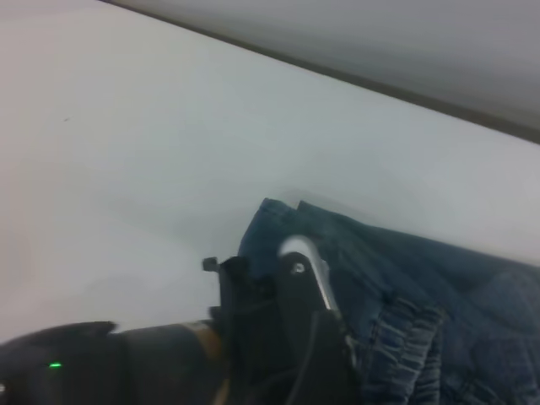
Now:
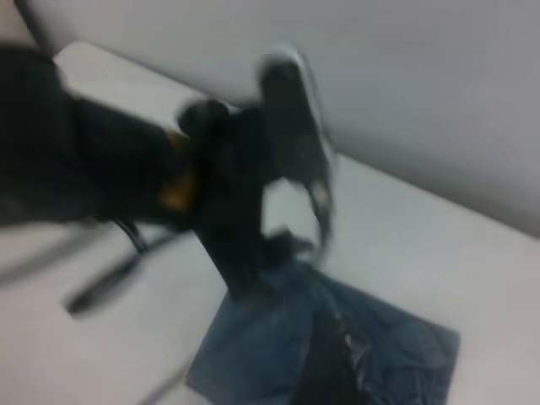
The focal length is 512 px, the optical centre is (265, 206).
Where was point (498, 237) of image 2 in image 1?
[530, 162]
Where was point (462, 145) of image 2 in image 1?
[469, 29]
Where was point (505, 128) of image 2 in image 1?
out of view
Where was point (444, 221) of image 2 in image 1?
[450, 146]
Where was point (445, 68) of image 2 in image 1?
out of view
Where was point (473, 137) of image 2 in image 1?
[483, 14]
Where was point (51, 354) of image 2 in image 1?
out of view
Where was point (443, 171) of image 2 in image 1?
[449, 71]
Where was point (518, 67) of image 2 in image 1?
out of view
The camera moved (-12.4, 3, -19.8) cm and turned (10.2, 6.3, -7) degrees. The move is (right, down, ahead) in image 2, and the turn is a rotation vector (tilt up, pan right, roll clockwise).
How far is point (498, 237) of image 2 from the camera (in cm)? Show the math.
Match in image 1: (530, 162)
Lens distortion: small
Corrected for the turn = (530, 162) rotated by (-10.2, -6.3, 7) degrees = (461, 281)
Shift in y = 281 - 237 = 44 px
Pixels from centre = 281 - 206 = 75 px
Depth = (focal length * move down - pixels from centre * move ahead) / shift = (512 * 3 - 75 * (-19.8)) / 44 = (1536 - (-1485)) / 44 = 3021 / 44 = 68.7 cm
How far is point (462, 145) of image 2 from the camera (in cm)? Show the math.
Match in image 1: (469, 29)
Lens distortion: small
Corrected for the turn = (469, 29) rotated by (-10.2, -6.3, 7) degrees = (413, 151)
Shift in x = 413 - 462 = -49 px
Pixels from centre = 413 - 265 = 148 px
Depth = (focal length * move right - pixels from centre * move ahead) / shift = (512 * (-12.4) - 148 * (-19.8)) / (-49) = (-6348.8 - (-2930.4)) / (-49) = -3418.4 / (-49) = 69.8 cm
